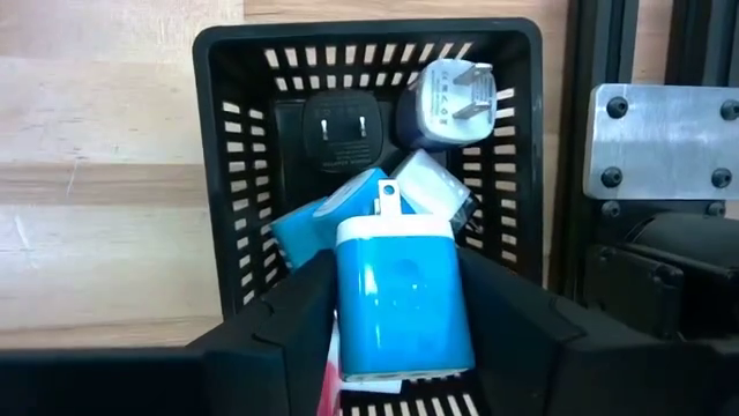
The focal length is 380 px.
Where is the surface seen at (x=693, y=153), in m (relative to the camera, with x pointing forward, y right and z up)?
(0.167, 0.147, 0.024)

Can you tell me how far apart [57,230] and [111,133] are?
0.052m

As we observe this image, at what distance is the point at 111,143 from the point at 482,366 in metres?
0.177

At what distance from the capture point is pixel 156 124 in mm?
169

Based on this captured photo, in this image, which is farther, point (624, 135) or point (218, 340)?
point (624, 135)

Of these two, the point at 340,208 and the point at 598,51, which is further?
the point at 598,51

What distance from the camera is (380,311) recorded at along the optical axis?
0.090m

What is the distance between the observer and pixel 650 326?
12.9 cm

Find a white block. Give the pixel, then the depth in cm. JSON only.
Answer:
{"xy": [433, 190], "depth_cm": 15.1}

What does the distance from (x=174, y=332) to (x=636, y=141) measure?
9.12 inches

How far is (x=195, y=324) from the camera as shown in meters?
0.182

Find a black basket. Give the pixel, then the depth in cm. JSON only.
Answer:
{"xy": [231, 173], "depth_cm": 13.2}

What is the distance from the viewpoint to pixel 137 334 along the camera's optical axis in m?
0.181

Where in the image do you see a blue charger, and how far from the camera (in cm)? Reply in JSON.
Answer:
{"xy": [402, 294], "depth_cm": 9.1}

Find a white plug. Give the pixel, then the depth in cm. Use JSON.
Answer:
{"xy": [449, 98], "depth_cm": 13.9}

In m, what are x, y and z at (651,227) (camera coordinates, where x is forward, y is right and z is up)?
(0.145, 0.111, -0.008)

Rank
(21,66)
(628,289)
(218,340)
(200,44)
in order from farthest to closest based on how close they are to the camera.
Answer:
(21,66) → (628,289) → (200,44) → (218,340)

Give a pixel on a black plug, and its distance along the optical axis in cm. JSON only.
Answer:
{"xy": [341, 131], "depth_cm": 15.5}

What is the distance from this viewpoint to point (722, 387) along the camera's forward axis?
3.5cm

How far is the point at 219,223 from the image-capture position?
12.5 cm

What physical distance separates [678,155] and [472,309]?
14.5 centimetres

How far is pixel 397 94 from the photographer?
170mm
